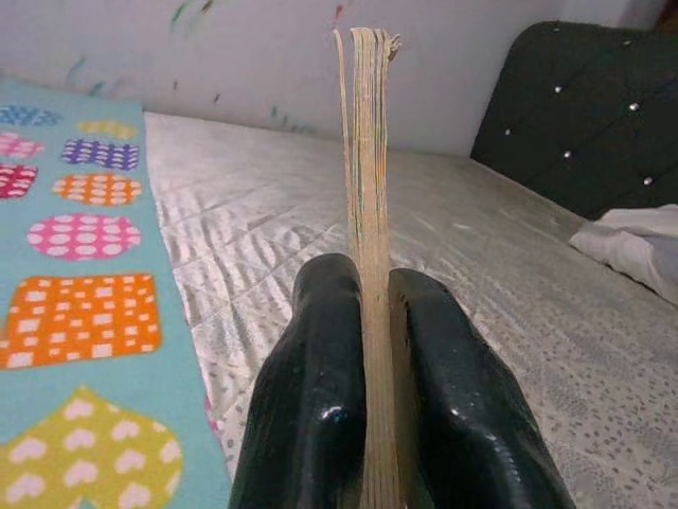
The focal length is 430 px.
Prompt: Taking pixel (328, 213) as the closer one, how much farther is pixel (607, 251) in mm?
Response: 150 mm

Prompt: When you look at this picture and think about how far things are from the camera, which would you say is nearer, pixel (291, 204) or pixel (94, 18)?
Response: pixel (291, 204)

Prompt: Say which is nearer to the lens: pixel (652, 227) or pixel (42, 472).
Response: pixel (42, 472)

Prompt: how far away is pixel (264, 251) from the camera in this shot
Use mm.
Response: 657 mm

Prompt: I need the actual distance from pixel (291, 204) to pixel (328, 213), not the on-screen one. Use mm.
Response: 76 mm

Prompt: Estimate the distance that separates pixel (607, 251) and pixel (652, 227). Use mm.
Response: 101 mm

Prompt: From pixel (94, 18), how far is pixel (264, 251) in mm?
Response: 888 mm

